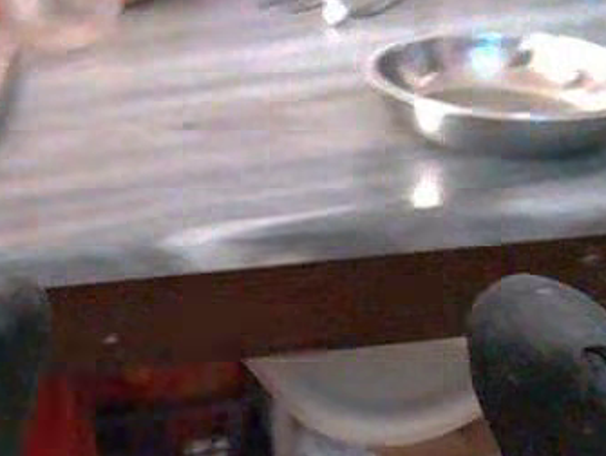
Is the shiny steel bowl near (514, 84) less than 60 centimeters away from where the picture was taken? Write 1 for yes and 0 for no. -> 1
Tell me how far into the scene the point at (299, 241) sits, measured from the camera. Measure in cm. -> 32.3 centimeters
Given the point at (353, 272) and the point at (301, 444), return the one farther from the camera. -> The point at (301, 444)
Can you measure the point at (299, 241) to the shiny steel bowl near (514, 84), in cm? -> 19.4 centimeters
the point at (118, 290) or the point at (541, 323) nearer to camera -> The point at (541, 323)
